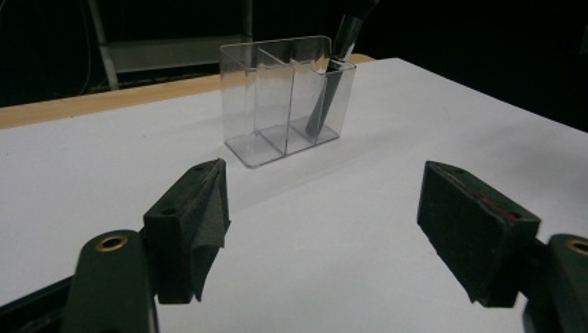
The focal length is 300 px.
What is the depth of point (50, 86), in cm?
125.5
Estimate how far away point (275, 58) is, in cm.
28.3
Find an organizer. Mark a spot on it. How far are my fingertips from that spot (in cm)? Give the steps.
Where the fingertips would meet: pixel (319, 186), depth ≈ 11.4 cm
Organizer: pixel (286, 86), depth ≈ 26.5 cm
Forward = object depth − fingertip depth = 26.5 − 11.4 = 15.1 cm
Right of the fingertips ≈ -1.7 cm
Down from the fingertips ≈ -7.8 cm
Distance = √(forward² + right² + down²) = √(15.1² + (-1.7)² + (-7.8)²) = 17.1 cm
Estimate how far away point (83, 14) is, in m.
1.25
